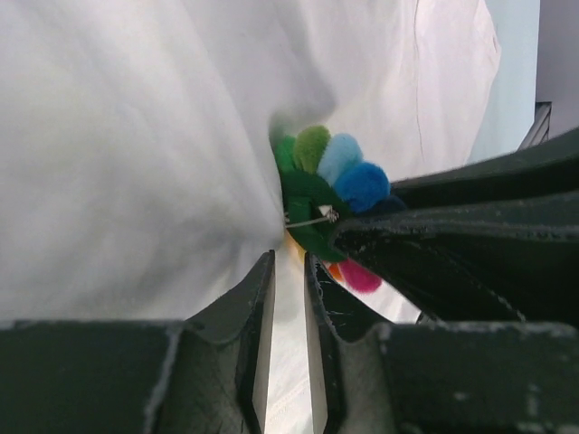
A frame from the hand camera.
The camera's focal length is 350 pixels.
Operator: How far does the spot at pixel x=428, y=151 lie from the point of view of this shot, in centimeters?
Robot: 26.5
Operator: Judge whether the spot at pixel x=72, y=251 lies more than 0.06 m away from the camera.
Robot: Yes.
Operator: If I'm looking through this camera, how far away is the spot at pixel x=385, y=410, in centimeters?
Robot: 3.2
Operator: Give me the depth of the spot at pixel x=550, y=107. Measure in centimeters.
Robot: 57.0
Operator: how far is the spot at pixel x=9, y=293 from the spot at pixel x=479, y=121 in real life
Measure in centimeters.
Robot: 37.8
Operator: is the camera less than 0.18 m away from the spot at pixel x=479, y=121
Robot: No.
